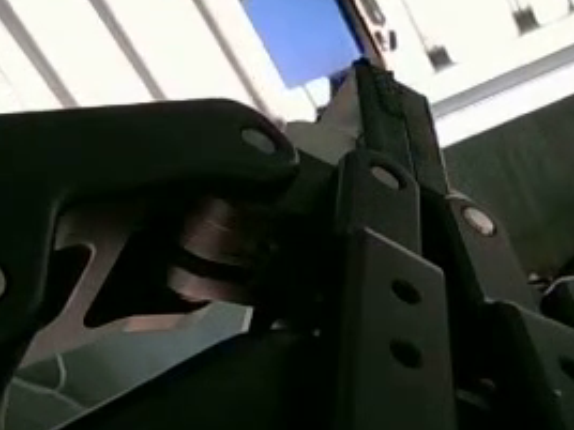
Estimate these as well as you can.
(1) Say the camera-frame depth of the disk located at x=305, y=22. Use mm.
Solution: 195 mm
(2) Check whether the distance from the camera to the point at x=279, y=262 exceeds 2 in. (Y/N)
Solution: Y
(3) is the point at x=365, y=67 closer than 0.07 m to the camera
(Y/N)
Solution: N
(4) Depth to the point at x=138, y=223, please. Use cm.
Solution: 10.0 cm
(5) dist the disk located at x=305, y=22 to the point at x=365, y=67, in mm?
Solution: 39 mm
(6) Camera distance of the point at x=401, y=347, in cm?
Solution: 8.5 cm
